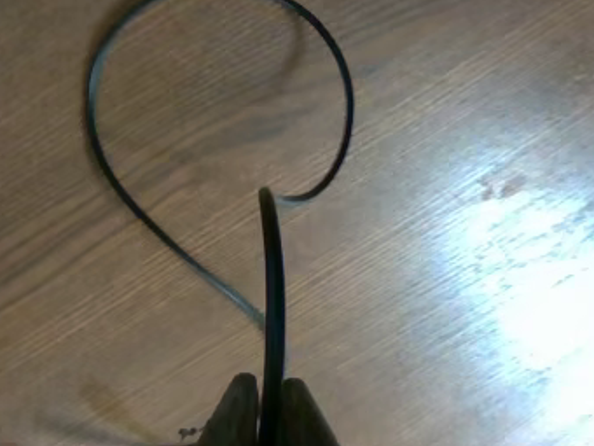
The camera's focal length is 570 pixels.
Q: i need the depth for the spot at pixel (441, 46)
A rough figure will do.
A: 26 cm
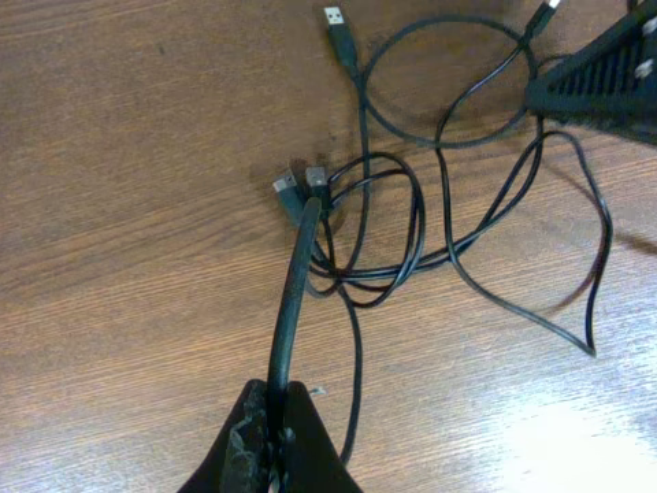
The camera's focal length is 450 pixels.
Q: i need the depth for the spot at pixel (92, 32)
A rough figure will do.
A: 28 cm
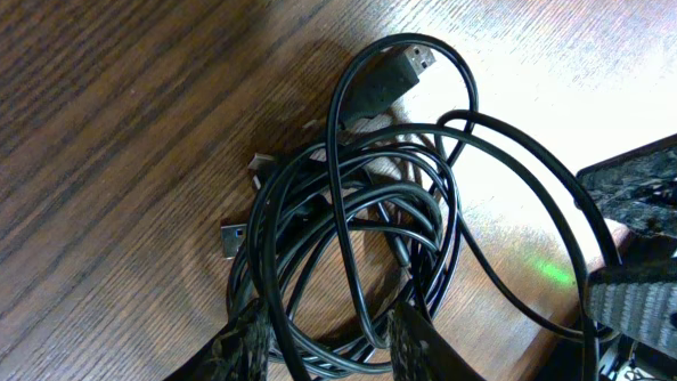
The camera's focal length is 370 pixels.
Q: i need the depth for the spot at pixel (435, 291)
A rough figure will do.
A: 17 cm
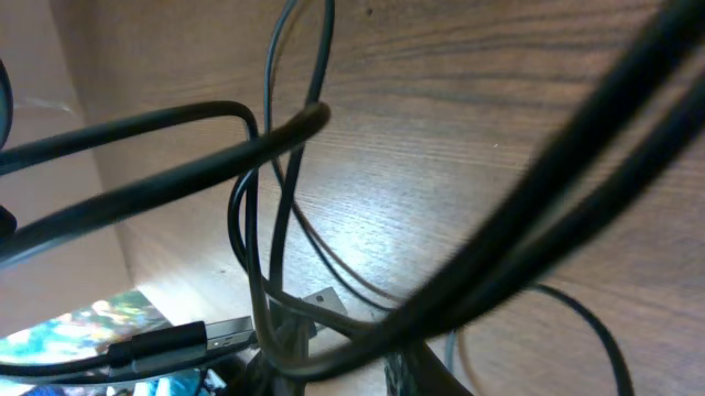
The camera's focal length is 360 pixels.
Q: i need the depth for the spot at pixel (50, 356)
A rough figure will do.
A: 210 cm
